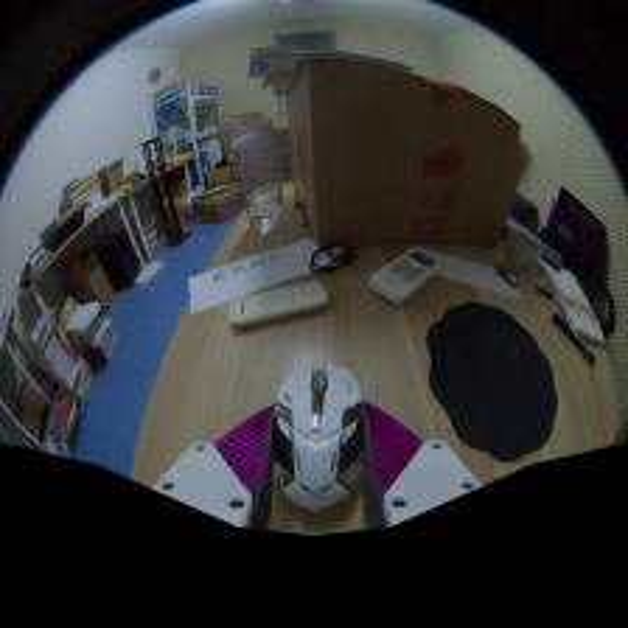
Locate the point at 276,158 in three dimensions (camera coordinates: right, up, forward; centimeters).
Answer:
(-6.7, 27.2, 36.5)

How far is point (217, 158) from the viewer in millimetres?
2599

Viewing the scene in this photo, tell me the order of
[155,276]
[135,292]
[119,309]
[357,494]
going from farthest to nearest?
[155,276], [135,292], [119,309], [357,494]

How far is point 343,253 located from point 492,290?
247 mm

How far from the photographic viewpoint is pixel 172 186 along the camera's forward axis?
217.2 cm

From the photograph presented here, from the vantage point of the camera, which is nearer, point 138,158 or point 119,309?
point 119,309

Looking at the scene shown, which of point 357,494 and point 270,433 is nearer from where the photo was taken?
point 270,433

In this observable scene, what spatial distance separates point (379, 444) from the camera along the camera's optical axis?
0.102 metres

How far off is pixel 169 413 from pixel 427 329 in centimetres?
29.6

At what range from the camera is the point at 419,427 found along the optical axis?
18.6 centimetres

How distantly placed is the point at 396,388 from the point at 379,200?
0.887 ft

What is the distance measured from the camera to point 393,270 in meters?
0.318

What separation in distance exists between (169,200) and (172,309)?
130.7 centimetres

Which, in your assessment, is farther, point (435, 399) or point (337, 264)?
point (337, 264)

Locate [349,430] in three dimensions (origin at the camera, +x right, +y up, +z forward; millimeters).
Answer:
(18, -60, 114)

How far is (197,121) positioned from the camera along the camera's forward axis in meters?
2.279

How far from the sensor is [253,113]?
91.69 inches

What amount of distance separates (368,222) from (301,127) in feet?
0.668

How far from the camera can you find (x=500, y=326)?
10.06 inches

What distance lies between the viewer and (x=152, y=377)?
1037 mm

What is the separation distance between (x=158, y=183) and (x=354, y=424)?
8.489 feet

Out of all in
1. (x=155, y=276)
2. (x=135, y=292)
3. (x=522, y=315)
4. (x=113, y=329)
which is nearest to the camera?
(x=522, y=315)

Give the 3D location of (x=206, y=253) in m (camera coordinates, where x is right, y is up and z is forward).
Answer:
(-0.905, 0.499, 1.867)
